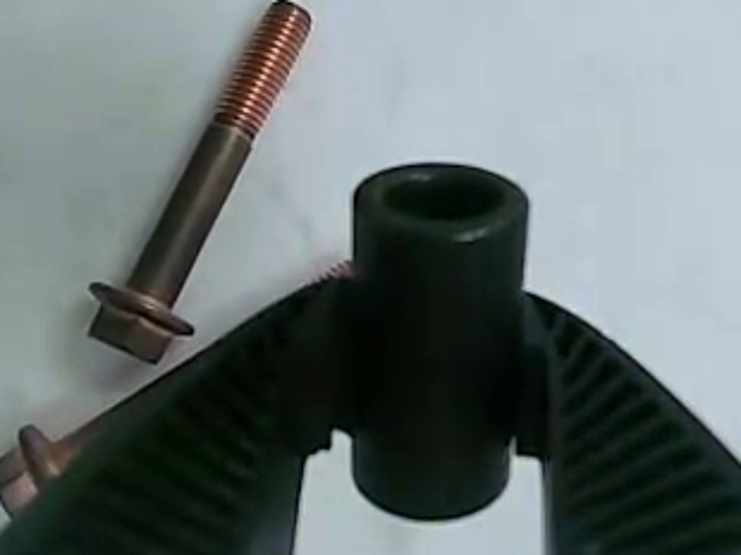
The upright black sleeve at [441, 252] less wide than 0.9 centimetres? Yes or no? no
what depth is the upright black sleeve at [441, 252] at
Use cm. 11.7
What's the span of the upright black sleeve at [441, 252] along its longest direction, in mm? 44
